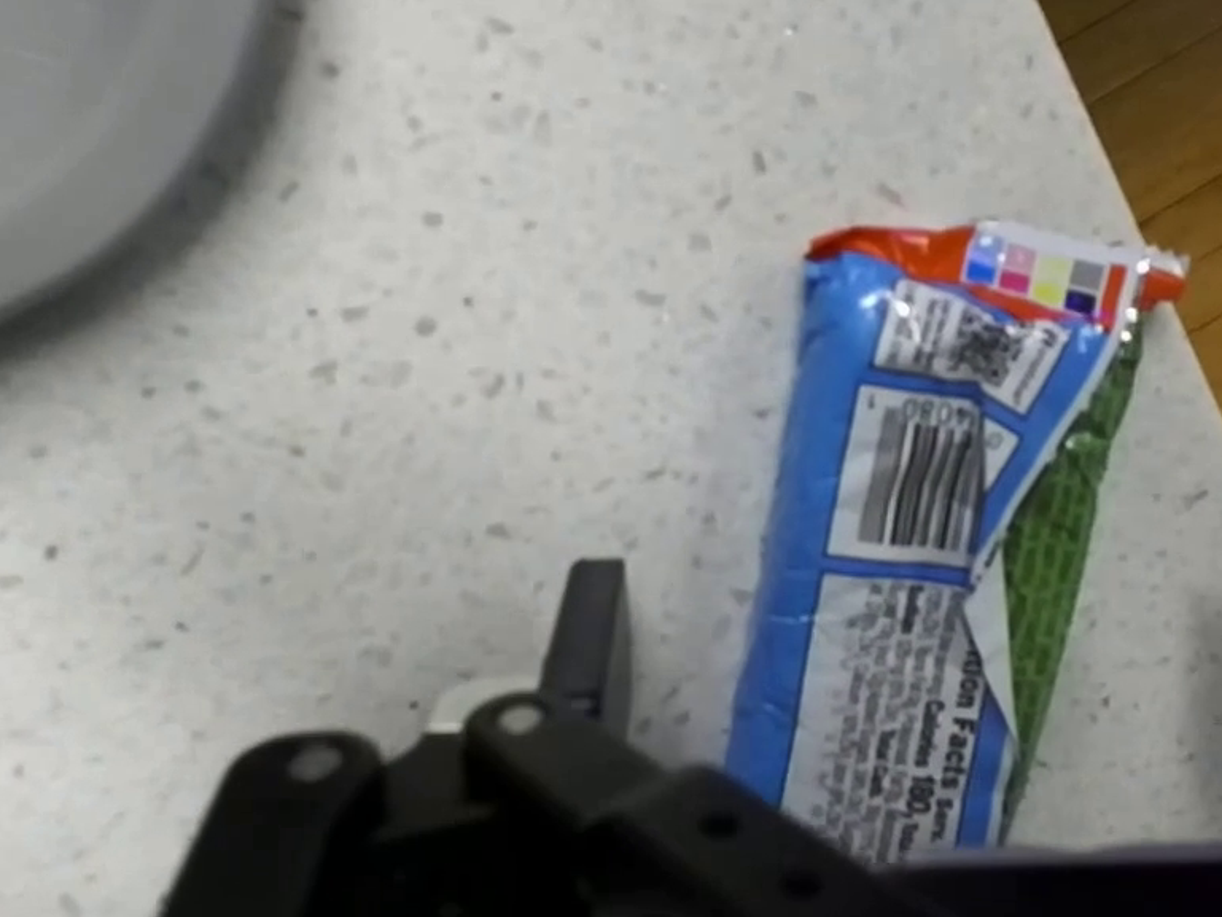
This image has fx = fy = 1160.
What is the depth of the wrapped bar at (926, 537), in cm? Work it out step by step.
Physical size: about 4.5 cm
Opposite edges: (768, 506), (1084, 569)
Apparent size = sqrt((1084 - 768)^2 + (569 - 506)^2) = 322 px
Depth = focal length * physical size / apparent size = 1160 * 4.5 / 322 = 16.2 cm
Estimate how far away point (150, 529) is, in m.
0.16
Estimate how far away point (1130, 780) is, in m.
0.19
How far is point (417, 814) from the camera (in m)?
0.11
